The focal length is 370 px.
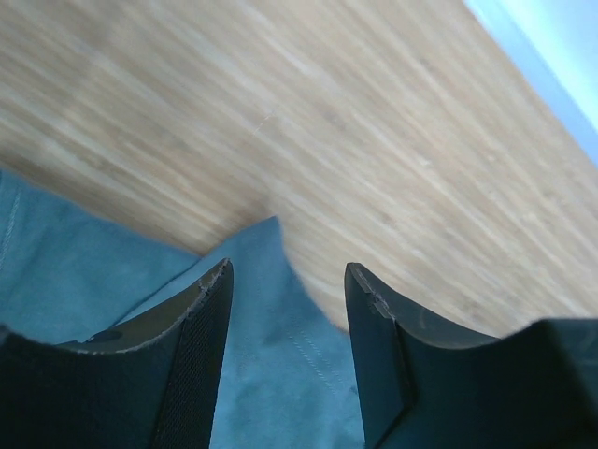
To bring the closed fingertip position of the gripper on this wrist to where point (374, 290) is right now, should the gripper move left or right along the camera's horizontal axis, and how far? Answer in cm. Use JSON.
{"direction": "right", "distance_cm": 2.6}

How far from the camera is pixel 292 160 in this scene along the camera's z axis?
205 millimetres

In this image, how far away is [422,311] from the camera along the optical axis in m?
0.093

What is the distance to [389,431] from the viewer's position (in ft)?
0.280

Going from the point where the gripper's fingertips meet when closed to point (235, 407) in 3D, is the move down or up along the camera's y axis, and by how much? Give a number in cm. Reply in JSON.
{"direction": "down", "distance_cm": 8.2}

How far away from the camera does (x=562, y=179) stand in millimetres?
293

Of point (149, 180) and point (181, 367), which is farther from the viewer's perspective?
point (149, 180)

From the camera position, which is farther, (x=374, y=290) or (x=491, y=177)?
(x=491, y=177)

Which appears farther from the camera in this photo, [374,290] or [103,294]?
[103,294]

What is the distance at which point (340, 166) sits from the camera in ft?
0.710

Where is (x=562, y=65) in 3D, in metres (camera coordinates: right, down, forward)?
(0.199, -0.122, 0.275)

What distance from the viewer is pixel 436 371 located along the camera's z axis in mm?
57

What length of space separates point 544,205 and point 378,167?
0.524 ft

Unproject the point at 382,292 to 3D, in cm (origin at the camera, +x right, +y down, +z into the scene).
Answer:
(2.5, 2.0, 11.0)

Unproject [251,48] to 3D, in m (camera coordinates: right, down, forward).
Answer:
(-0.025, -0.092, 0.189)

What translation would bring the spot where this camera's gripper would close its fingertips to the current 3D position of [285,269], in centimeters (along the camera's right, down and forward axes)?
(-0.5, 0.6, 5.8)

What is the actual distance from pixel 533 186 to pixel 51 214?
0.312m

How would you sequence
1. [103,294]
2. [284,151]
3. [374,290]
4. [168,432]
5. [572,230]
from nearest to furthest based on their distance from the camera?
[168,432], [374,290], [103,294], [284,151], [572,230]

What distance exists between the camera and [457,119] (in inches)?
9.67

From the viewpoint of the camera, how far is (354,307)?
12.8cm

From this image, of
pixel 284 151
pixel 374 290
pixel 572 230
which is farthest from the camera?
pixel 572 230

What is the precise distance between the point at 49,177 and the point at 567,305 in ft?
1.269

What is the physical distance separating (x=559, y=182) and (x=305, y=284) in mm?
230

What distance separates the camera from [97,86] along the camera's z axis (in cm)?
16.5

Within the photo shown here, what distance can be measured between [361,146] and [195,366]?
166 mm

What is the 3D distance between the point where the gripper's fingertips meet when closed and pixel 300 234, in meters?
0.064

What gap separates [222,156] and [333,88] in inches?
2.96
